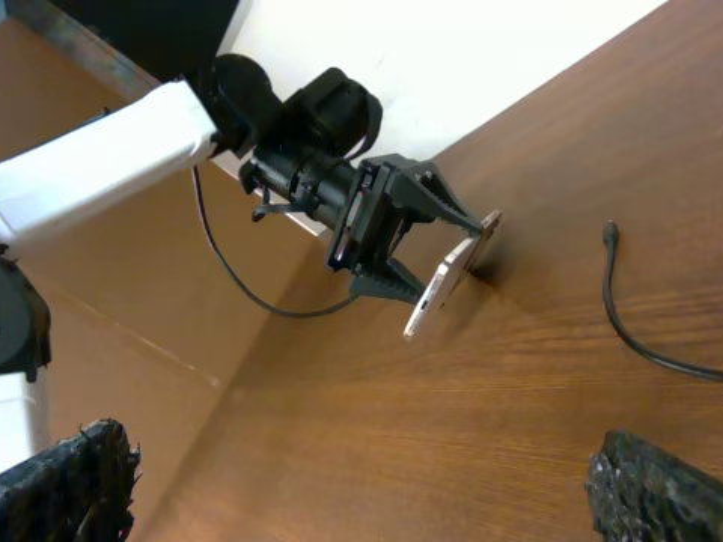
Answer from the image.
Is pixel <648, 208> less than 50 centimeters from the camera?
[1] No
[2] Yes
2
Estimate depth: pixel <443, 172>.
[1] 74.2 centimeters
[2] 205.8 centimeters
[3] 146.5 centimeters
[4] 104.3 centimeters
1
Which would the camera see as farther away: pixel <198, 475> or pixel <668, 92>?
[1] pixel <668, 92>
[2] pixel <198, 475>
2
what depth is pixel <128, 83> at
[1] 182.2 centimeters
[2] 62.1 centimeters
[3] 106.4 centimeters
3
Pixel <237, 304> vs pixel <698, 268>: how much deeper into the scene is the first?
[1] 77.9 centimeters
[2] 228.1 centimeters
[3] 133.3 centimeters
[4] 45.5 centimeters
1
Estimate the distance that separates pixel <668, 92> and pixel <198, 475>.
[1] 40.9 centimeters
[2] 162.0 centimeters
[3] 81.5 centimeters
3
